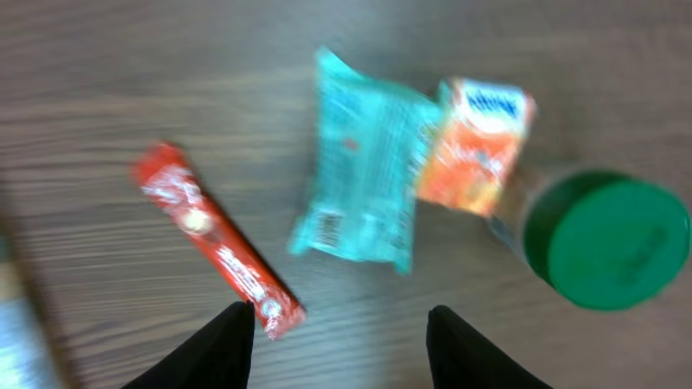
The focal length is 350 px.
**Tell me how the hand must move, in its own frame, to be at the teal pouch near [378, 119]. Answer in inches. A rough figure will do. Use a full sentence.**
The hand-frame displacement from the fingertips to the teal pouch near [378, 119] is 1 in right, 1 in up and 5 in forward.

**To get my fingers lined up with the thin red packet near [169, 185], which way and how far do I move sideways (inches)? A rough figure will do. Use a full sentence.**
The horizontal offset in the image from the tool tip to the thin red packet near [169, 185] is 5 in left.

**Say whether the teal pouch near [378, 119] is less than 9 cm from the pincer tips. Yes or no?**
no

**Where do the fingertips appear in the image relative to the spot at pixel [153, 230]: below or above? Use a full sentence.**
In the image, the fingertips are below the spot at pixel [153, 230].

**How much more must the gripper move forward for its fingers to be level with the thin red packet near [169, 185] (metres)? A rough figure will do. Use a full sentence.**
The fingertips would draw level with the thin red packet near [169, 185] after a forward move of 0.14 m.

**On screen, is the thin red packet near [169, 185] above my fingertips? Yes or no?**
Yes.

